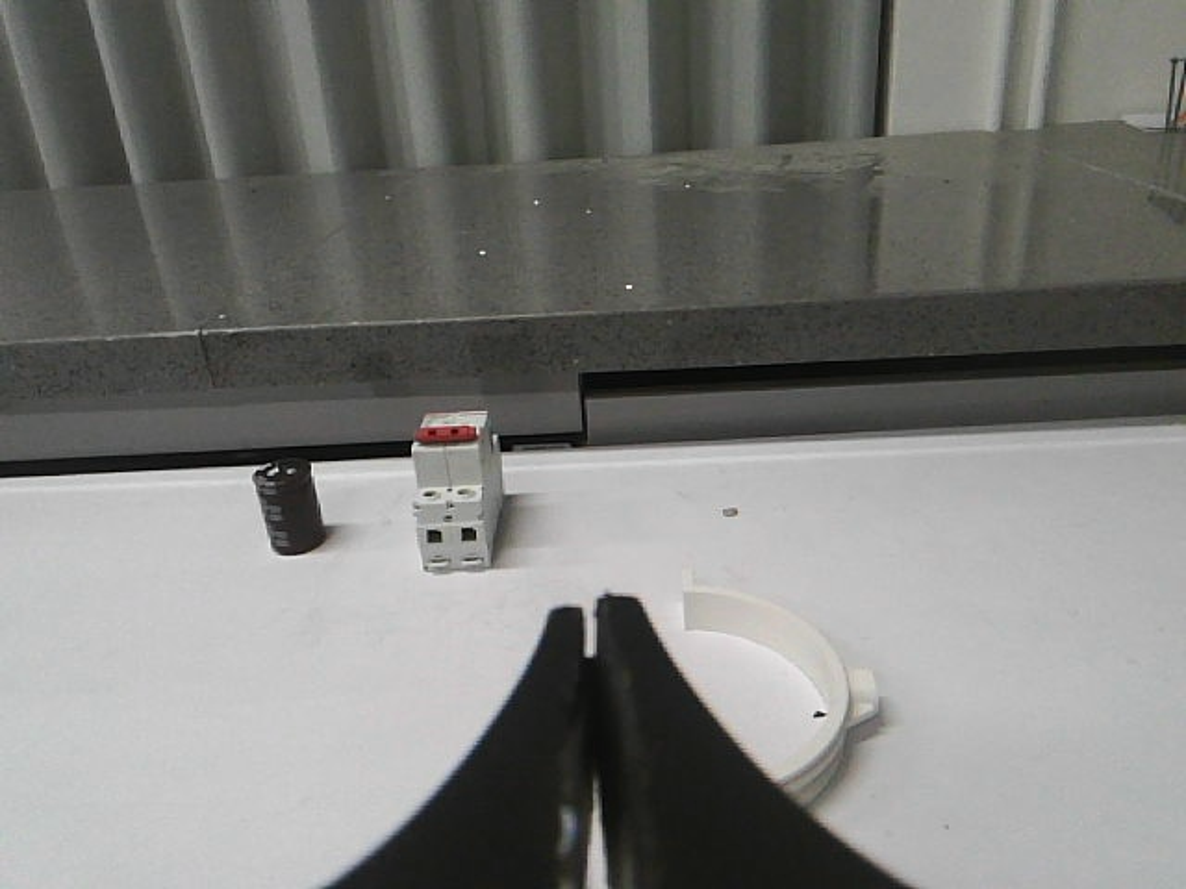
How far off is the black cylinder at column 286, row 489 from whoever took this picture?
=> 49.0 centimeters.
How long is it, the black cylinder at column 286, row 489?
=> 5.3 centimeters.
